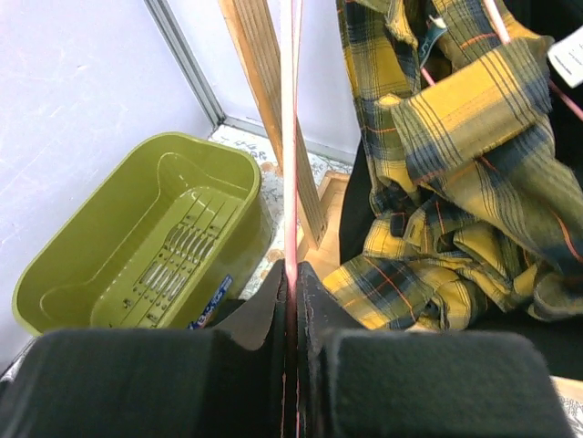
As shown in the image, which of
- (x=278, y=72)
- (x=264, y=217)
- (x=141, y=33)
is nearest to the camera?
(x=278, y=72)

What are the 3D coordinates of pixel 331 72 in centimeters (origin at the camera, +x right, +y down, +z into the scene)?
(6.0, -25.0, 59.0)

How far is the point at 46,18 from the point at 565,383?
881 millimetres

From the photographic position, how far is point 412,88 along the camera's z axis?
0.322m

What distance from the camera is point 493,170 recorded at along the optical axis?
23.3cm

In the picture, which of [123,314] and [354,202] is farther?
[123,314]

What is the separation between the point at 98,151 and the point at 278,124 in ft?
1.579

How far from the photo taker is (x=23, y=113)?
0.569 meters

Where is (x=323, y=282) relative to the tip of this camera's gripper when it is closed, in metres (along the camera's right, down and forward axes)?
(0.042, 0.065, 0.355)

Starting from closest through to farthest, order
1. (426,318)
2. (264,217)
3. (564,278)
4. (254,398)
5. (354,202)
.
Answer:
(254,398) < (564,278) < (426,318) < (354,202) < (264,217)

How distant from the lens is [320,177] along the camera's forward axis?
0.729 metres

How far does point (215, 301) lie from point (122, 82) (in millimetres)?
468

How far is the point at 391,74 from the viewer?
1.199 ft

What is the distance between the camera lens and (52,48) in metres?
0.569

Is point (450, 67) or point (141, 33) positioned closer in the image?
point (450, 67)

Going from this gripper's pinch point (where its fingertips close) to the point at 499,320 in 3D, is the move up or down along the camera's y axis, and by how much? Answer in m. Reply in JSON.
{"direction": "down", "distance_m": 0.094}

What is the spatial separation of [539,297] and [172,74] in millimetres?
779

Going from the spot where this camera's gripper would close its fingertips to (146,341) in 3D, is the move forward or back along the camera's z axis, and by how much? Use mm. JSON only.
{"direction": "back", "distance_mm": 116}

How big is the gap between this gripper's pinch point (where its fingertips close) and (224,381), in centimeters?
11.6

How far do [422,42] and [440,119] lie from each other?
10.9 centimetres

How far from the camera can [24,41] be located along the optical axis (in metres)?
0.536

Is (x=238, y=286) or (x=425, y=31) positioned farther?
(x=238, y=286)

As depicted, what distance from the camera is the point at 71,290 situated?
0.605 meters

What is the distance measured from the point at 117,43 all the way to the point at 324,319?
29.44 inches

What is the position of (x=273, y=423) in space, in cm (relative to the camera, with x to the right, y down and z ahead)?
(-0.4, 4.0, 7.1)

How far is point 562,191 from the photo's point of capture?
0.197m

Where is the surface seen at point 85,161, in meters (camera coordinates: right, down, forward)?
(-0.405, -0.118, 0.684)
